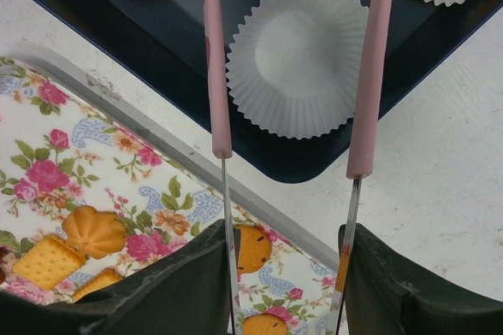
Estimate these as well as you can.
How far is the orange round cookie at 263,326 displaced sideways from the gripper fingers?
A. right 23 millimeters
B. left 23 millimeters
B
How far must the fingertips go to be at the tray at 144,28?
A. 195 millimeters
B. 135 millimeters
C. 94 millimeters
D. 282 millimeters
B
if the hand moves 49 millimeters straight ahead, does it still fall short of the orange round cookie at 263,326
A. Yes
B. No
B
